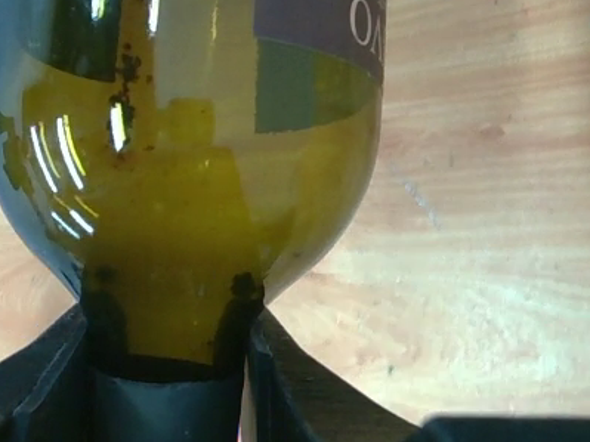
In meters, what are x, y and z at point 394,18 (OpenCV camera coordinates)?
(0.044, -0.093, 0.302)

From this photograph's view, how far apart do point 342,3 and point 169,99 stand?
0.031 meters

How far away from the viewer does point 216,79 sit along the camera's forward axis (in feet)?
0.299

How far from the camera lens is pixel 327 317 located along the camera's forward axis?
12.91 inches

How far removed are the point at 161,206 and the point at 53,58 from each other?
27mm

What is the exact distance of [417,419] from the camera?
0.987 ft

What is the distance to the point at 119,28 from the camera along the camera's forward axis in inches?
3.49

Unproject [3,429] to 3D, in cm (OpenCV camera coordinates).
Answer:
(-3.3, 2.4, 6.7)

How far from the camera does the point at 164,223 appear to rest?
0.095 meters

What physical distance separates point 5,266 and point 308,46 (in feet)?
1.618

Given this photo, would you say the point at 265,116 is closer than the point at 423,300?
Yes

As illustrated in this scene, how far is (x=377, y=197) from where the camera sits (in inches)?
12.17

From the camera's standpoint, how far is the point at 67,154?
0.302 feet

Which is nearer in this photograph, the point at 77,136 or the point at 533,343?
the point at 77,136

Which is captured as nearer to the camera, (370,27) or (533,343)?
(370,27)

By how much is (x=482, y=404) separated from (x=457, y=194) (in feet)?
0.295

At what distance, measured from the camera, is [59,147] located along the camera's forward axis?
3.63 inches

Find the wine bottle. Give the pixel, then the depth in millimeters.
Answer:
[184, 99], 91 millimeters
